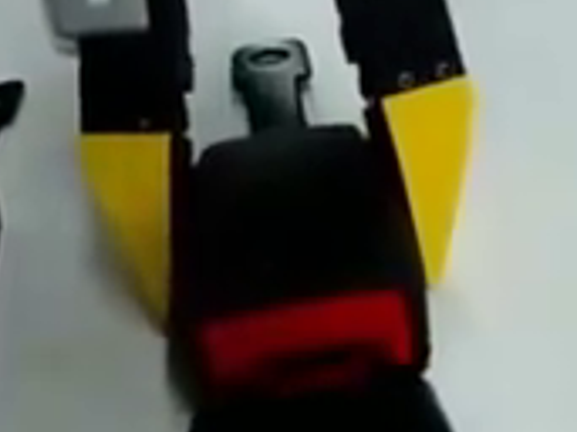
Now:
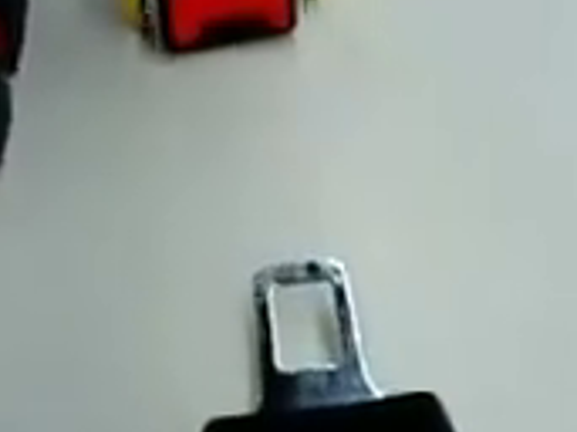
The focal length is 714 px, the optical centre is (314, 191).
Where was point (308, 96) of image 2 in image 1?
out of view
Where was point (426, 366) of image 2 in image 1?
out of view
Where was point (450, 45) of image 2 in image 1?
out of view
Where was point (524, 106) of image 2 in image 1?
out of view
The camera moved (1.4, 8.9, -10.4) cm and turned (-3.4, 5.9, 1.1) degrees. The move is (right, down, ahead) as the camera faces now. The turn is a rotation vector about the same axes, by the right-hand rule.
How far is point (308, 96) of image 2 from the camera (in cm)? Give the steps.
Same point in image 1: out of view, so can't triangulate
Depth by eye ≈ 23.5 cm
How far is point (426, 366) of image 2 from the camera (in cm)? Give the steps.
Same point in image 1: out of view, so can't triangulate
Depth by eye ≈ 15.8 cm
